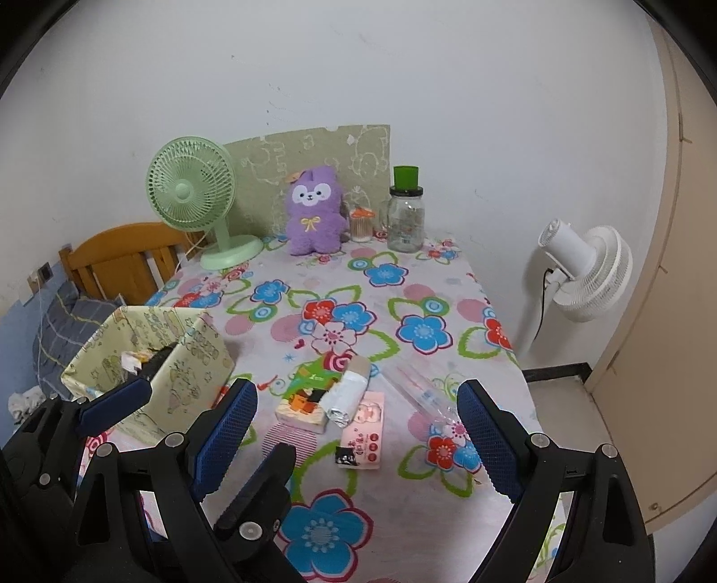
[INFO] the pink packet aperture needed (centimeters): 4
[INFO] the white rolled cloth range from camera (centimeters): 27
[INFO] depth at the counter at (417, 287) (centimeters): 48
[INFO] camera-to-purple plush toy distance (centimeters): 58
